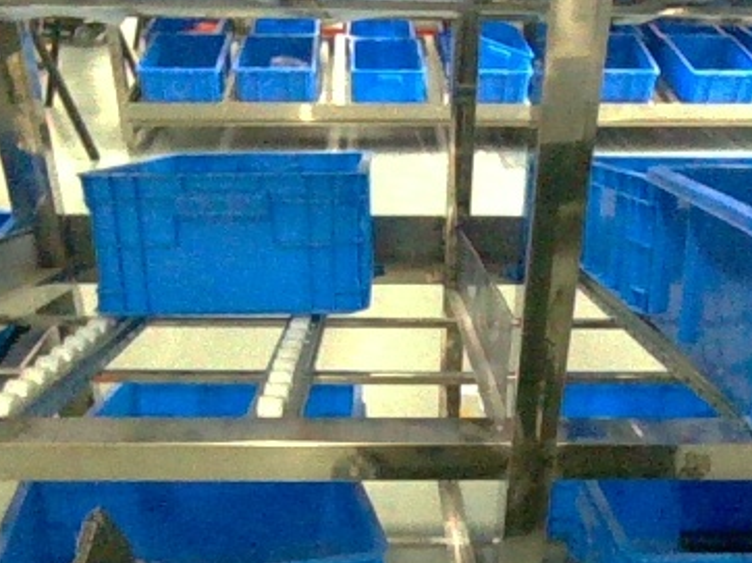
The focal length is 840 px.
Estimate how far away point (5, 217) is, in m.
1.41
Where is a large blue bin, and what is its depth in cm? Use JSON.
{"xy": [198, 231], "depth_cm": 93.8}
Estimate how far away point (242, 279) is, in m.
0.96
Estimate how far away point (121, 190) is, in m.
0.92
